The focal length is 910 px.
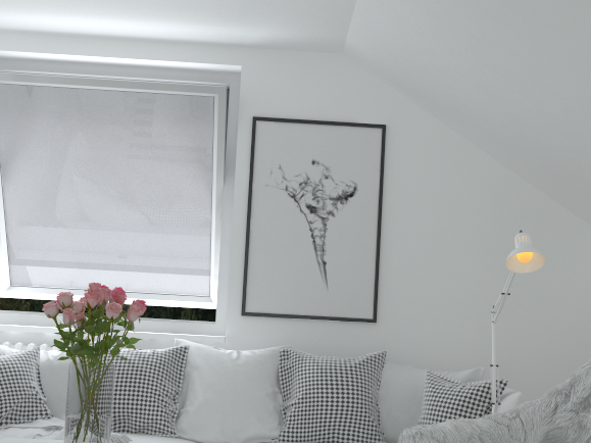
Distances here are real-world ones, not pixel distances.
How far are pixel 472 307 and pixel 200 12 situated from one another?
2075 mm

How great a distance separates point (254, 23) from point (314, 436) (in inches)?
80.5

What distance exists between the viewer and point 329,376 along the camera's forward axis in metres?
4.25

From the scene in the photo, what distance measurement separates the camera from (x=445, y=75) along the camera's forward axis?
4298 millimetres

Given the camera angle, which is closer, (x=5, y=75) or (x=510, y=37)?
(x=510, y=37)

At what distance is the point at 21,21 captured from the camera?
4.75 metres

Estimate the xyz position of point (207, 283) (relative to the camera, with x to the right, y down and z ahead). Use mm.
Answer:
(-513, 362, 5291)

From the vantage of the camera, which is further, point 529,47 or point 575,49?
point 529,47

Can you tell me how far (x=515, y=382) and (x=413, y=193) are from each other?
1.15m

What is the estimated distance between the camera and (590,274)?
192 inches

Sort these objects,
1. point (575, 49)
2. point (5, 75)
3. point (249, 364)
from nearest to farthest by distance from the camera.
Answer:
point (575, 49), point (249, 364), point (5, 75)

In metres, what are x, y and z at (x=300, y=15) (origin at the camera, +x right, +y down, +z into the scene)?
(0.03, -0.99, 4.42)

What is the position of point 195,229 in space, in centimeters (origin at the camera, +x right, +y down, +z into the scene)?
(-57, 4, 515)

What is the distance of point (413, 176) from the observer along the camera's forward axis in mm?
4913

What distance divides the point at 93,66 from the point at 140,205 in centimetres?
81

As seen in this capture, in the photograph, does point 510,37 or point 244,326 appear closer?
point 510,37

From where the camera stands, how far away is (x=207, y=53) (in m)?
4.96

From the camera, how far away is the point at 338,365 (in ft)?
14.1

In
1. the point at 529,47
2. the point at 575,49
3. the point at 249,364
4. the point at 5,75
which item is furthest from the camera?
the point at 5,75

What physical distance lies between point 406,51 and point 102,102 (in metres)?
1.65

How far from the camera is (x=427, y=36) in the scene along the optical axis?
4026mm

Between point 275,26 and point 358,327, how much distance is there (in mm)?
1617

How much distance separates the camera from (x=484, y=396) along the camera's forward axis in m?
3.90
